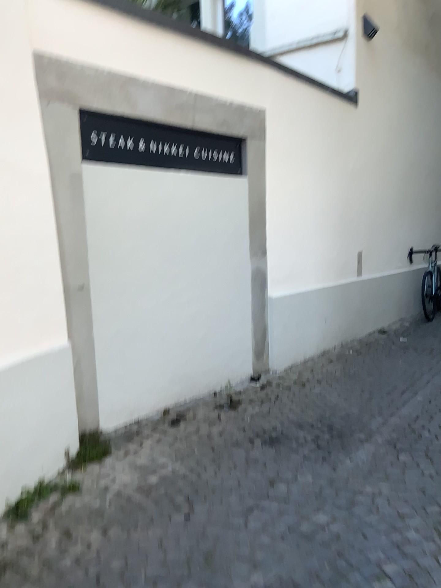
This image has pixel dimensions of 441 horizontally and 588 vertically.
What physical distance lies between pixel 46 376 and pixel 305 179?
298 centimetres

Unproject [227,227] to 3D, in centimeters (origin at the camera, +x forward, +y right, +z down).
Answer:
(369, 6, -45)

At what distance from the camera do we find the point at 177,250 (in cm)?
331

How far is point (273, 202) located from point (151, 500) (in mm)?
2595

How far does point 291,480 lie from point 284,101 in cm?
307

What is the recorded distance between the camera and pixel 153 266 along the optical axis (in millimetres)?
3166

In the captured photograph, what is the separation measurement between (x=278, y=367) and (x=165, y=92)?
235cm

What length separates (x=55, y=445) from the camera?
96.7 inches

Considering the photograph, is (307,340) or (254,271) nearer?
(254,271)

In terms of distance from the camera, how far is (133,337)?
10.1 feet

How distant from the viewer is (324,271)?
15.8 feet

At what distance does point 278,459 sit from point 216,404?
2.50ft

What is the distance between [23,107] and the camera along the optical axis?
2.34 meters

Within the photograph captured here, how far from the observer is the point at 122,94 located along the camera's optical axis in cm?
289

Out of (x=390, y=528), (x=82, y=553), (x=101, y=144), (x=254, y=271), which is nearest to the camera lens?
(x=82, y=553)

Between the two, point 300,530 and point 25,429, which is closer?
point 300,530

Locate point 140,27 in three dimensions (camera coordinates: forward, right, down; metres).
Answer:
(2.97, -0.48, -1.57)

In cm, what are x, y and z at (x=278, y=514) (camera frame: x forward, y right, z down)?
(208, 25, 96)

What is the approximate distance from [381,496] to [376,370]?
205cm

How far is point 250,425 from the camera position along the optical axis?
2.97m

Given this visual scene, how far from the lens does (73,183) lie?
2.69 meters

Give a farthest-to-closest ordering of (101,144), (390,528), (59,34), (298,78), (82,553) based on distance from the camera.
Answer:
(298,78)
(101,144)
(59,34)
(390,528)
(82,553)

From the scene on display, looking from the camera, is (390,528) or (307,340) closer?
(390,528)
